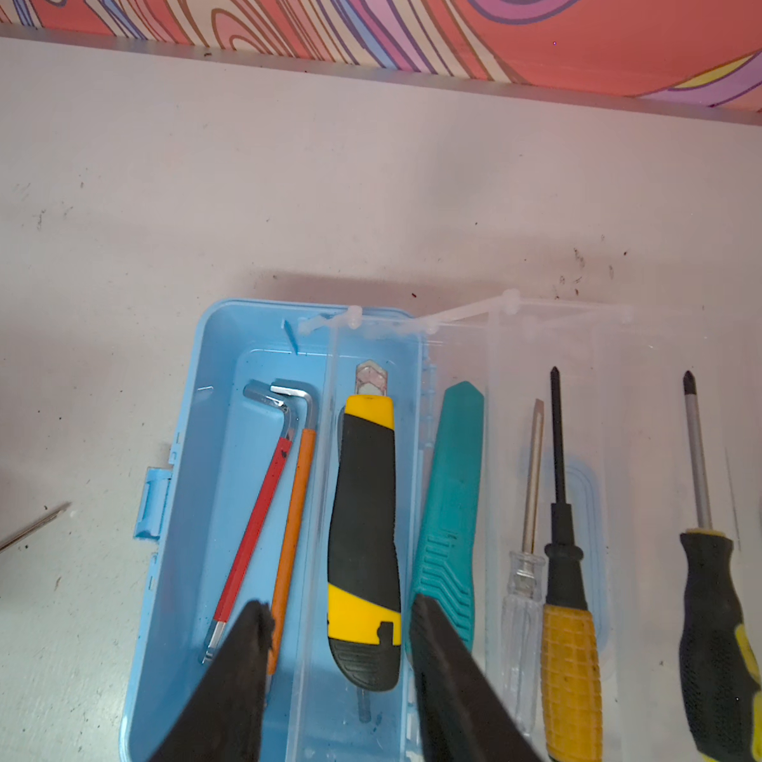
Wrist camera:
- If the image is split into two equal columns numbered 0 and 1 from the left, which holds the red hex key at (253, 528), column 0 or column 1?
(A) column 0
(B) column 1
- (A)
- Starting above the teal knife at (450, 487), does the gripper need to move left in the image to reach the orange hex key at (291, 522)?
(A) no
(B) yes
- (B)
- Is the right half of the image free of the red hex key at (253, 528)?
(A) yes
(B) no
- (A)
